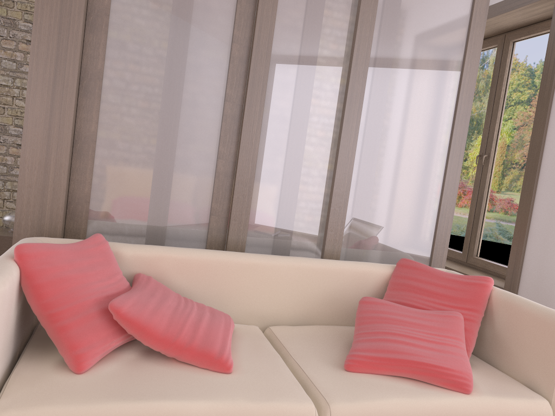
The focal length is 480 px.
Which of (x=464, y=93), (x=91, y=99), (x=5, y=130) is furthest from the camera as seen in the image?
(x=5, y=130)

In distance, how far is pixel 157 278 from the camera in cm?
216

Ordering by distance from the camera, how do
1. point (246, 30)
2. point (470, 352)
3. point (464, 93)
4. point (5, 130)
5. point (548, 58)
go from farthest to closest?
1. point (5, 130)
2. point (548, 58)
3. point (464, 93)
4. point (246, 30)
5. point (470, 352)

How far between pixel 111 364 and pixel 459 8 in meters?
2.56

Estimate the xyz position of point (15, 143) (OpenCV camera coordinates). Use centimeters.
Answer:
(-255, -63, 468)

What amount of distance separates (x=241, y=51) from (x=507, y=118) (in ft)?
9.97

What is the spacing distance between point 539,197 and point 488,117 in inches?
52.6

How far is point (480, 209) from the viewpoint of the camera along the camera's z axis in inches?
183

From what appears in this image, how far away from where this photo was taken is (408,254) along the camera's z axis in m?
2.83

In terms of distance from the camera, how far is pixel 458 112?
2.80 meters

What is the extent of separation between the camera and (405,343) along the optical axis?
1.94 meters

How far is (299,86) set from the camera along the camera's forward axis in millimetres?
2566

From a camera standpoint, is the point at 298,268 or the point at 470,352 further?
the point at 298,268

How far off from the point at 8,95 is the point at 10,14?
0.76 metres

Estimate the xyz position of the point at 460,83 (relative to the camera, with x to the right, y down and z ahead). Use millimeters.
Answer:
(1062, -726, 2792)

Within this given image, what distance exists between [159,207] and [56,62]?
818mm

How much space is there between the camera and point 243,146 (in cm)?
250

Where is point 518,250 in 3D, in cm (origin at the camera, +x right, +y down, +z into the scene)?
(186, 33, 371)

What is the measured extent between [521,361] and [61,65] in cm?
240

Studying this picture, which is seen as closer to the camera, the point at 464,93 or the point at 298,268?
the point at 298,268

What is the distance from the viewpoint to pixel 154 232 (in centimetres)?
248

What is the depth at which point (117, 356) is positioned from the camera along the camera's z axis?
67.3 inches

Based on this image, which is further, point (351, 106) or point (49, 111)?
point (351, 106)
